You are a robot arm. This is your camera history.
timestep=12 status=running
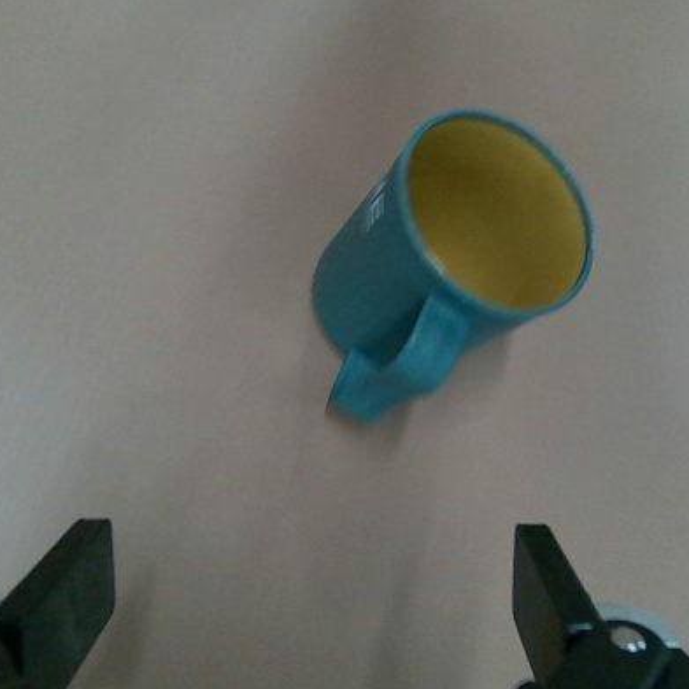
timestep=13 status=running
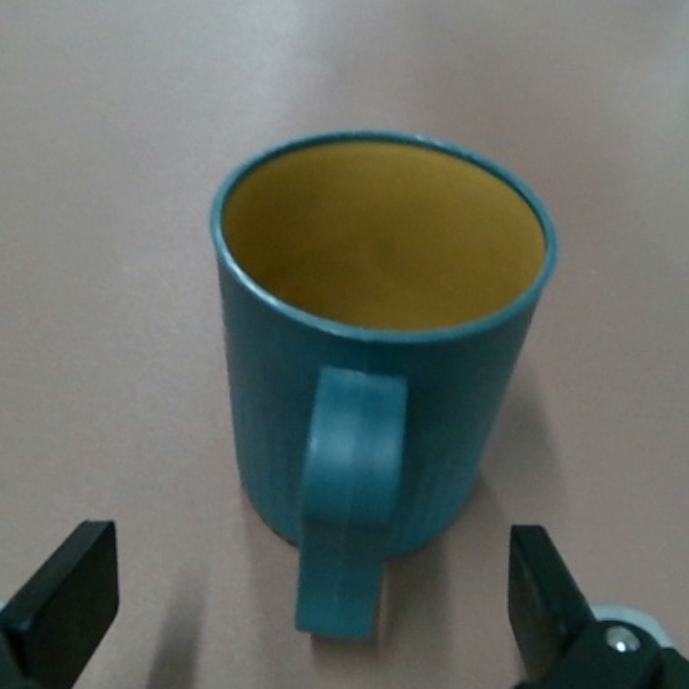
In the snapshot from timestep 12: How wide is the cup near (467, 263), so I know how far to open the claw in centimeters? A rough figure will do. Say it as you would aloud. Six centimetres.
